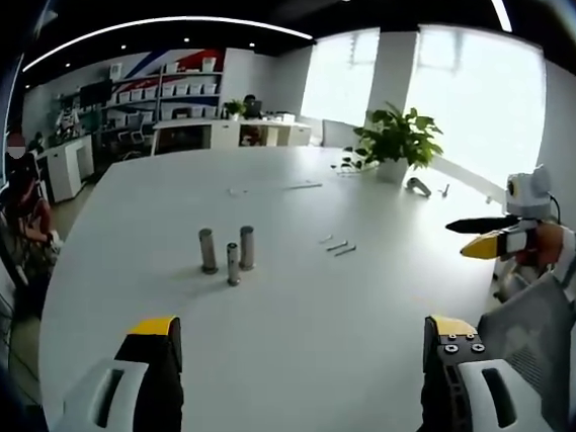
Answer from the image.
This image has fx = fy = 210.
Operator: Where along the depth axis is the potted plant at (394, 139), counting from the camera?
Robot: About 78.2 cm
Operator: What's the depth to the point at (141, 242)?
Robot: About 32.0 cm
Operator: Find which of the point at (309, 335) and the point at (326, 44) lies farther from the camera.
Robot: The point at (326, 44)
